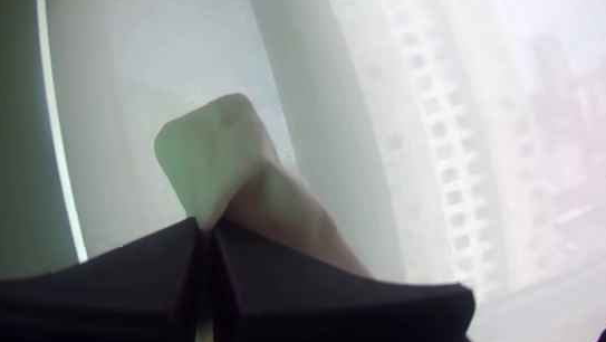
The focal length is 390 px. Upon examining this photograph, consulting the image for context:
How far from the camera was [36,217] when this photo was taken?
71.2 centimetres

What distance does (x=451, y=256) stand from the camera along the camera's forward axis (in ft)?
1.926

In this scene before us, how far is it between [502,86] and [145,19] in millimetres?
651

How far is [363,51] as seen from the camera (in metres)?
0.592

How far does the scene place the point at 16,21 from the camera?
2.257 ft

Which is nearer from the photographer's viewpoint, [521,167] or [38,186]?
[521,167]

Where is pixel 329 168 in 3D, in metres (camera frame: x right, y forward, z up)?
(0.043, 0.615, 0.004)

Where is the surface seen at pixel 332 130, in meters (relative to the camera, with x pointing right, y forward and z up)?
(0.047, 0.611, 0.063)

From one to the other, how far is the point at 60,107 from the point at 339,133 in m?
0.576

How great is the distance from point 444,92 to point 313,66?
21.8 centimetres

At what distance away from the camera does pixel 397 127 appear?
1.939 feet

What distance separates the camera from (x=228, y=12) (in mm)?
621

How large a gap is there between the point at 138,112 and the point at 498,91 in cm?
63.4

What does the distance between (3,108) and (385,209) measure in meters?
0.870

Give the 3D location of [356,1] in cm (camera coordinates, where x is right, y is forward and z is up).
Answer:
(9.9, 58.5, 26.9)

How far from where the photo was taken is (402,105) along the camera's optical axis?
0.587 metres

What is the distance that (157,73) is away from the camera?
65.1 cm

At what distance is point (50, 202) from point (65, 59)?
320 mm

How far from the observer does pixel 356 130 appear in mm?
603
